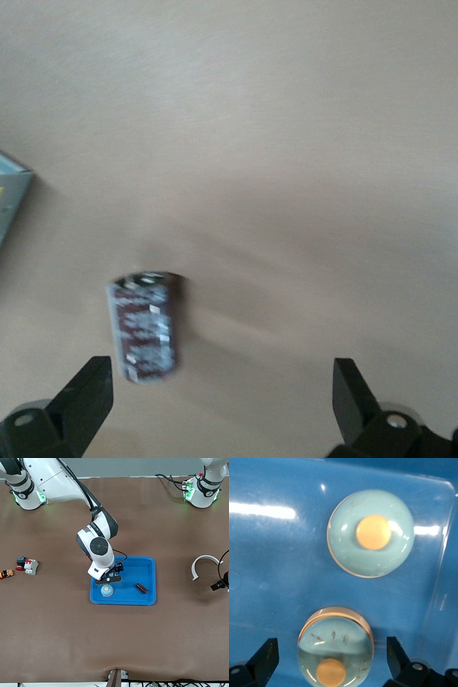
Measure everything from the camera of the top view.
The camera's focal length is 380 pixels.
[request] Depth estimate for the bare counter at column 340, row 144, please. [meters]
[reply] 0.17 meters from the camera.
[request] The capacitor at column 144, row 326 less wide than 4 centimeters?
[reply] Yes.
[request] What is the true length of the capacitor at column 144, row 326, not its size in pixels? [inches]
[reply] Looks like 2 inches.
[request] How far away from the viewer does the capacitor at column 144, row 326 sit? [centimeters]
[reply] 17 centimeters from the camera.
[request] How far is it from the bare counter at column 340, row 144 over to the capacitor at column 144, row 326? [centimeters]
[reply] Estimated: 12 centimeters.
